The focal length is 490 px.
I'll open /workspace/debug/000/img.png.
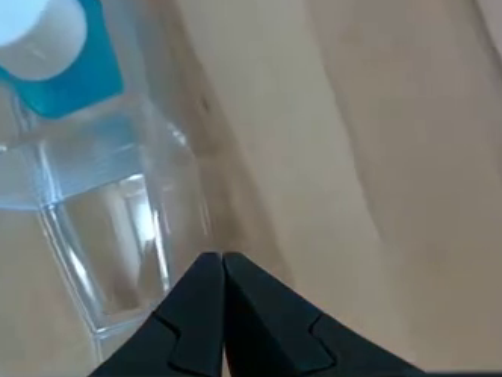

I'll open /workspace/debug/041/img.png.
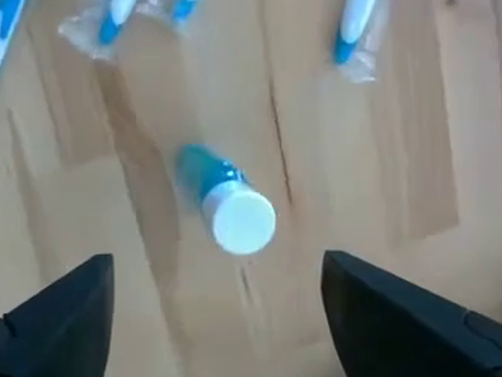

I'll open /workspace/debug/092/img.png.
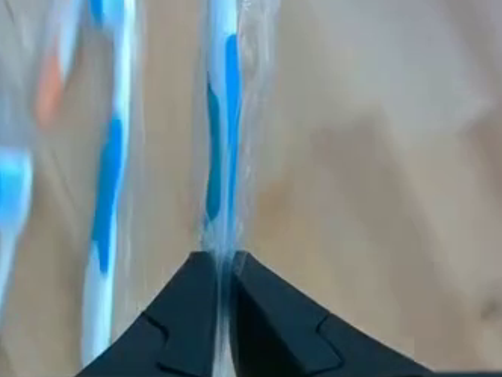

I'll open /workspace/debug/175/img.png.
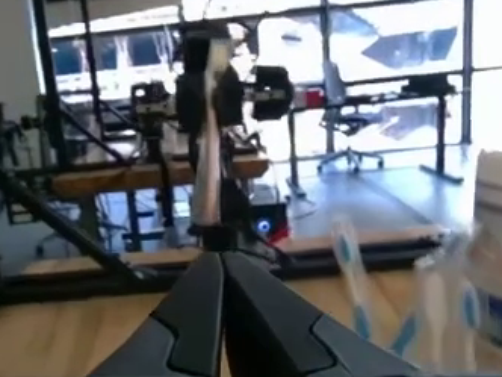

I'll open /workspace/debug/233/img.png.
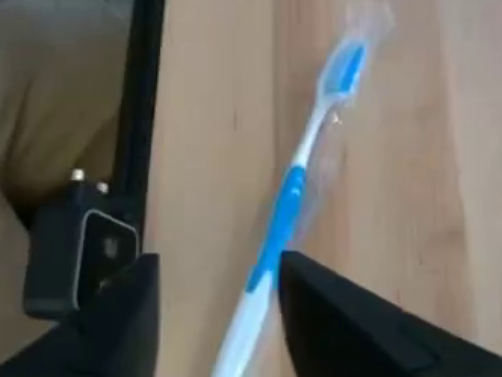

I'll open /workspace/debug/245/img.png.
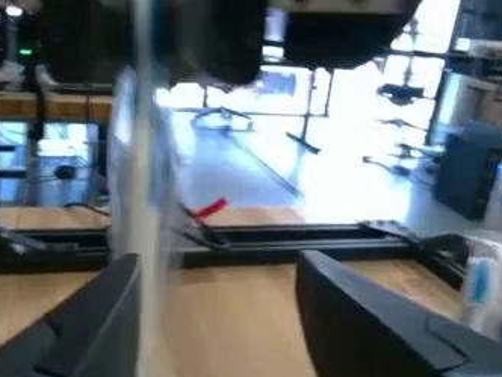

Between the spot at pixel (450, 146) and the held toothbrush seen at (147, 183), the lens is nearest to the held toothbrush seen at (147, 183).
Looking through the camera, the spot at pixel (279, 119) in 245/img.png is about 476.9 cm away.
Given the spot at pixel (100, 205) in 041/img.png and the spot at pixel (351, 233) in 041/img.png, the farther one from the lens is the spot at pixel (351, 233) in 041/img.png.
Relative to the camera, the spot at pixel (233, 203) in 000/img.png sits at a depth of 18.2 cm.
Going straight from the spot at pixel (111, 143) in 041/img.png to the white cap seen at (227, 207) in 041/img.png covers 9.1 cm.
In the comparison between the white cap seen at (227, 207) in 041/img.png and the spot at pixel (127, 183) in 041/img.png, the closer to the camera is the white cap seen at (227, 207) in 041/img.png.
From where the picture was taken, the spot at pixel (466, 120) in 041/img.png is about 28.3 cm away.
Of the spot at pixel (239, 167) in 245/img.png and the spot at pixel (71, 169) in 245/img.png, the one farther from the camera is the spot at pixel (239, 167) in 245/img.png.
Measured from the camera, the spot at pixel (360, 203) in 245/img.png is 328.0 cm away.
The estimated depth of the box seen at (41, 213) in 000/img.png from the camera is 18.6 cm.
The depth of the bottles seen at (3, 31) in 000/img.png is 9.7 cm.
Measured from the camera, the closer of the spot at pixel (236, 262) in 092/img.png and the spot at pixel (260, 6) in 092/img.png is the spot at pixel (236, 262) in 092/img.png.
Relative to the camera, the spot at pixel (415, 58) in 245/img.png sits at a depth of 450.7 cm.
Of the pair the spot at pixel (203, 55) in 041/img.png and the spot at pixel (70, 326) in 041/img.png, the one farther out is the spot at pixel (203, 55) in 041/img.png.
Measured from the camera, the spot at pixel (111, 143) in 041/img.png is 23.6 cm away.
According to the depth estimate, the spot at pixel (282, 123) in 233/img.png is 23.8 cm from the camera.
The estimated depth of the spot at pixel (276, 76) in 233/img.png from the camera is 24.7 cm.
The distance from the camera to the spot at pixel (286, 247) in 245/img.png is 60.6 cm.
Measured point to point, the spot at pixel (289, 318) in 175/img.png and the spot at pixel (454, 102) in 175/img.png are 498.7 cm apart.
